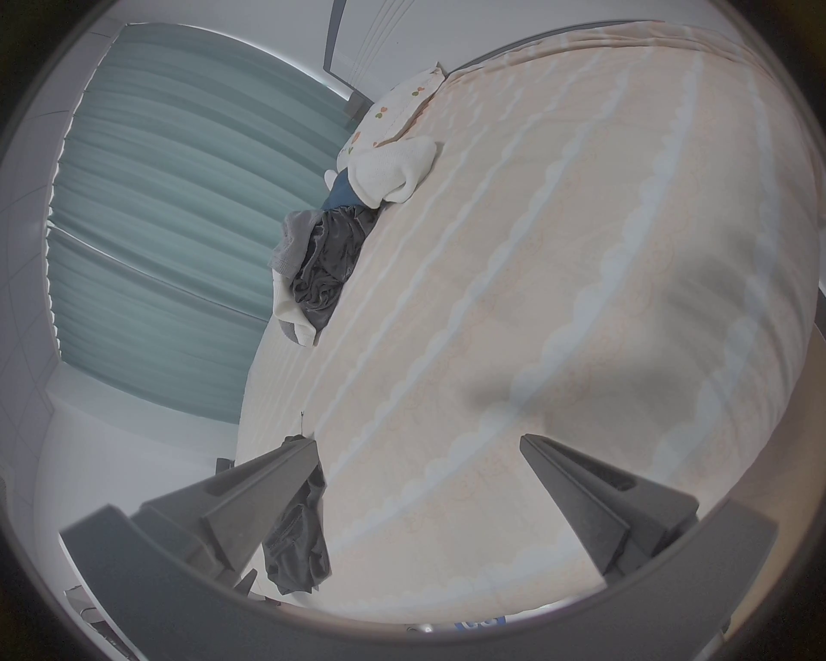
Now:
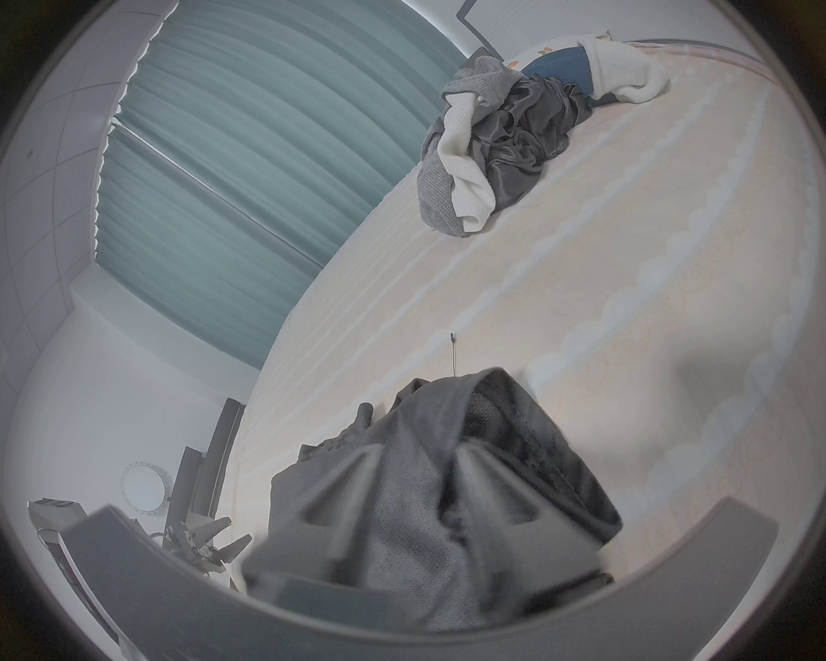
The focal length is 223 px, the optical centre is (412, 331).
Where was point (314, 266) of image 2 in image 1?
[259, 322]
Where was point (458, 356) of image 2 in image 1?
[303, 423]
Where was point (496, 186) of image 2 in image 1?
[311, 320]
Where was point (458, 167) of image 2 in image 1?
[288, 317]
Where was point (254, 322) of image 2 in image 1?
[220, 383]
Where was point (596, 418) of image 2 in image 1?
[321, 451]
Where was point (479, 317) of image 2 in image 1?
[307, 404]
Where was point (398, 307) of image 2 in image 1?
[291, 390]
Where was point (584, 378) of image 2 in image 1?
[321, 436]
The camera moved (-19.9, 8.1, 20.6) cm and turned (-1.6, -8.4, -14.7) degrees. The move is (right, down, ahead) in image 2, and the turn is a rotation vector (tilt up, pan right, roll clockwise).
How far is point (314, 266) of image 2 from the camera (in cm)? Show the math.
Match in image 1: (259, 322)
Lens distortion: too large to triangulate
Depth by eye ≈ 159.9 cm
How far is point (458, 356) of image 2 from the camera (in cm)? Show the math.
Match in image 1: (303, 423)
Lens distortion: too large to triangulate
Depth by eye ≈ 16.1 cm
